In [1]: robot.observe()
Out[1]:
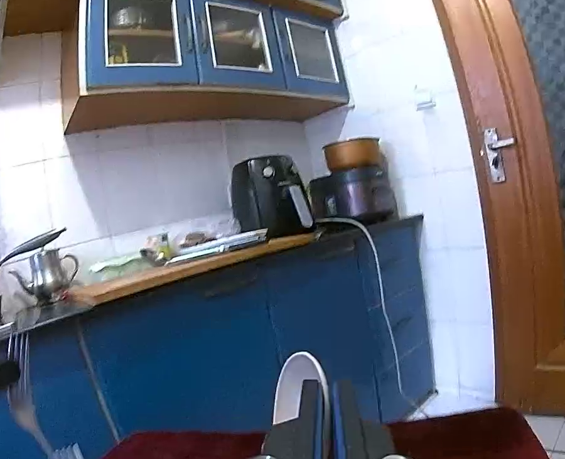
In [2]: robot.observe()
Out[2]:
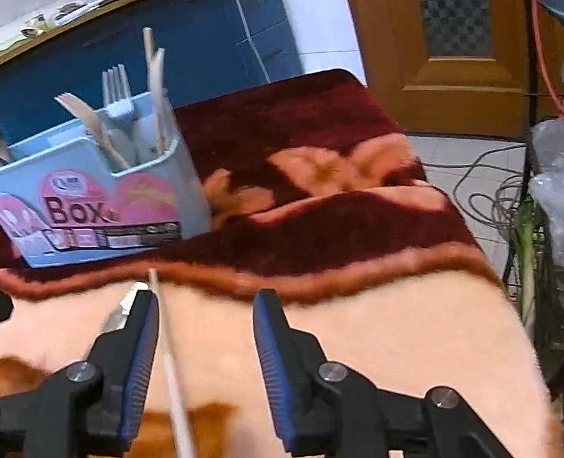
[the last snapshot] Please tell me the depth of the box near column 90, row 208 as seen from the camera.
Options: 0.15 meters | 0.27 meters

0.27 meters

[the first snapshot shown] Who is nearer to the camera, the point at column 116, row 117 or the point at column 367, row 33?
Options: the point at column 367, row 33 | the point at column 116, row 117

the point at column 116, row 117

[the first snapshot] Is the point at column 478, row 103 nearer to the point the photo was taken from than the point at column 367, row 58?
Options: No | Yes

Yes

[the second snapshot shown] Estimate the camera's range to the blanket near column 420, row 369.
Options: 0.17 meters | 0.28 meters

0.17 meters

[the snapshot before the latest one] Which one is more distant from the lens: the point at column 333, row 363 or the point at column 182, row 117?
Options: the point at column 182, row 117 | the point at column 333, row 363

the point at column 182, row 117

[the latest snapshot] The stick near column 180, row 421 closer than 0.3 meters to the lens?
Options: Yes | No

Yes

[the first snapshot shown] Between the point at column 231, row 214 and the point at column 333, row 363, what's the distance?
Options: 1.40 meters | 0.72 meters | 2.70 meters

0.72 meters

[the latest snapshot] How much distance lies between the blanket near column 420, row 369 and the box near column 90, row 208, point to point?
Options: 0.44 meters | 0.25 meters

0.25 meters

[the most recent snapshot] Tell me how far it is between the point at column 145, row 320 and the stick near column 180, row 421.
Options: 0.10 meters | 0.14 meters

0.10 meters

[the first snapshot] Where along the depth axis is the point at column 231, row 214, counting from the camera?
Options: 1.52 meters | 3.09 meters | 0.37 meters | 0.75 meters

1.52 meters

